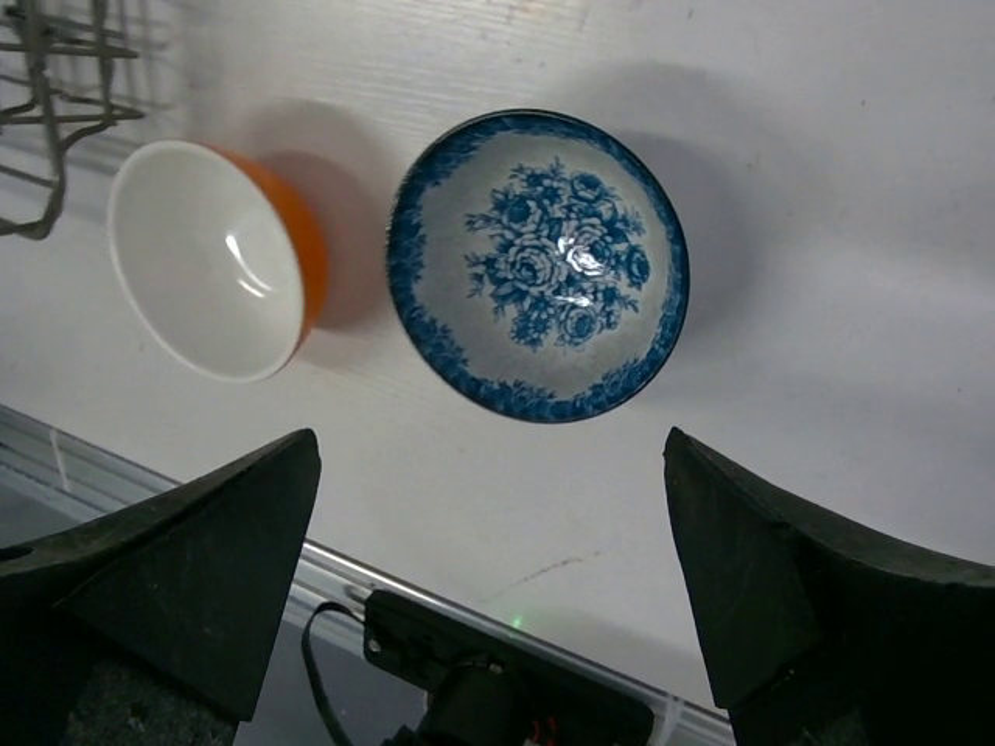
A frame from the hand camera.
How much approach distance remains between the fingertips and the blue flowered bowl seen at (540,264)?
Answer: Projected onto the approach axis, the distance from the fingertips to the blue flowered bowl seen at (540,264) comes to 129 mm.
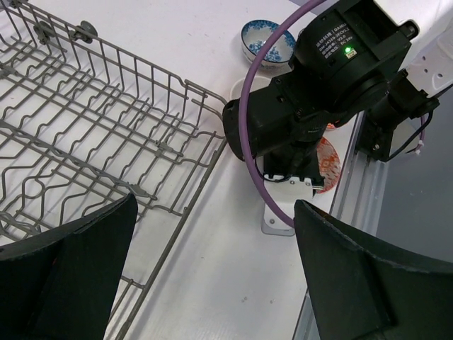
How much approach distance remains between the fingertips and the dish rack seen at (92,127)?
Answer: Projected onto the approach axis, the distance from the fingertips to the dish rack seen at (92,127) comes to 254 mm.
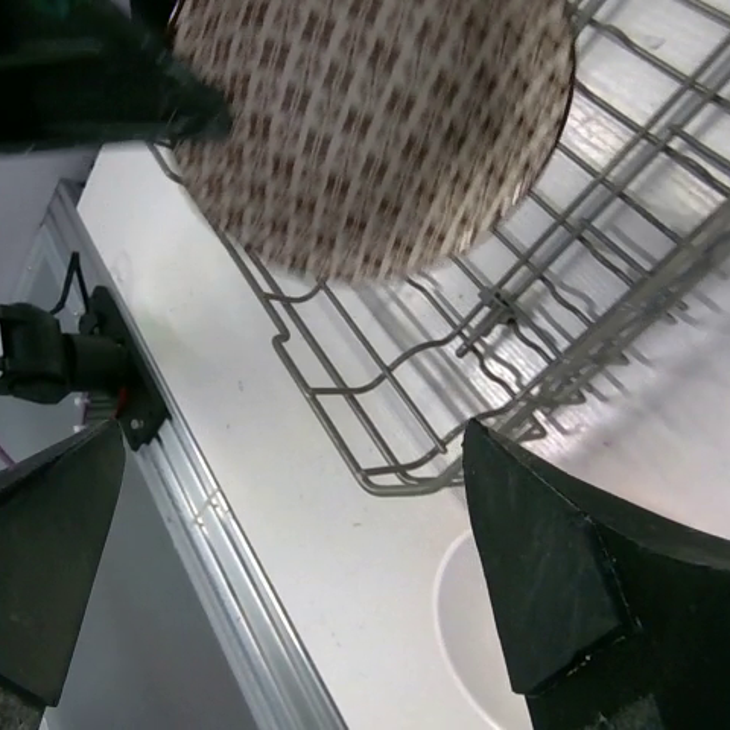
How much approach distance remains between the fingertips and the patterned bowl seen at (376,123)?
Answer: Projected onto the approach axis, the distance from the fingertips to the patterned bowl seen at (376,123) comes to 107 mm.
